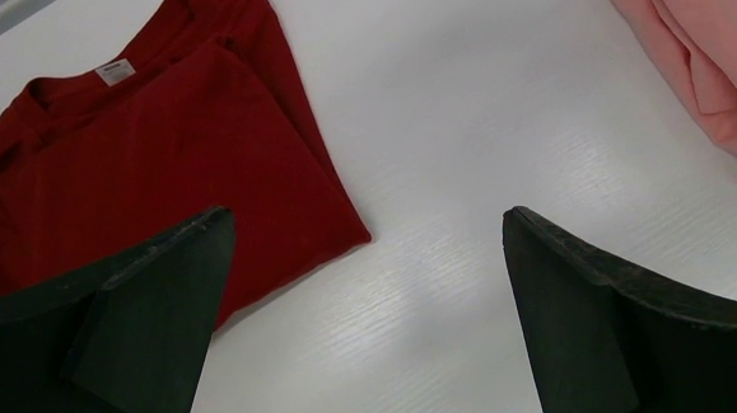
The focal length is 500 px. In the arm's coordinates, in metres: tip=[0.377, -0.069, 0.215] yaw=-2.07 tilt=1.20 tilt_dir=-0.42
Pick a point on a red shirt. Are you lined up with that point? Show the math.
Red shirt: pixel (91, 165)
Going straight down, the gripper lands at: (435, 270)
Gap right in the image ≈ -0.255 m
Gap up in the image ≈ 0.082 m
Image right, in the arm's axes = (cos(yaw), sin(yaw)) = (cos(-2.07), sin(-2.07)) = (-0.479, -0.878)
Image up, in the arm's axes = (-sin(yaw), cos(yaw)) = (0.878, -0.479)
Move = gap right × image right + gap up × image up = -0.255 × (-0.479, -0.878) + 0.082 × (0.878, -0.479) = (0.194, 0.185) m
Goal = tip + move = (0.377, -0.069) + (0.194, 0.185) = (0.571, 0.116) m
Length of the move = √(0.194² + 0.185²) = 0.268 m
Lined up (within 0.02 m)? 0.268 ≥ 0.02, so no
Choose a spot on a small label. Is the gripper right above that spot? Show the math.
Small label: pixel (116, 71)
Going straight down, the gripper lands at: (435, 270)
Gap right in the image ≈ -0.250 m
Gap up in the image ≈ 0.162 m
Image right, in the arm's axes = (cos(yaw), sin(yaw)) = (cos(-2.07), sin(-2.07)) = (-0.479, -0.878)
Image up, in the arm's axes = (-sin(yaw), cos(yaw)) = (0.878, -0.479)
Move = gap right × image right + gap up × image up = -0.250 × (-0.479, -0.878) + 0.162 × (0.878, -0.479) = (0.262, 0.142) m
Goal = tip + move = (0.377, -0.069) + (0.262, 0.142) = (0.639, 0.073) m
Length of the move = √(0.262² + 0.142²) = 0.298 m
Lined up (within 0.02 m)? 0.298 ≥ 0.02, so no
